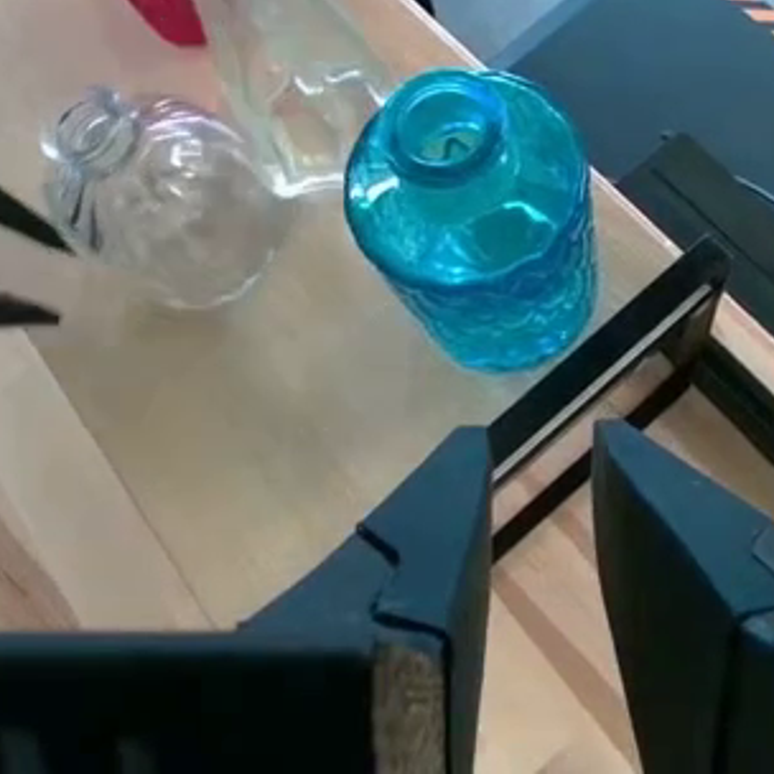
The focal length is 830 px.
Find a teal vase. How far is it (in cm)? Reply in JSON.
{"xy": [472, 215], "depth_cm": 19.5}
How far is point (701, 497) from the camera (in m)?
0.08
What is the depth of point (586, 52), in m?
1.41
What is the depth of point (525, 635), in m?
0.39
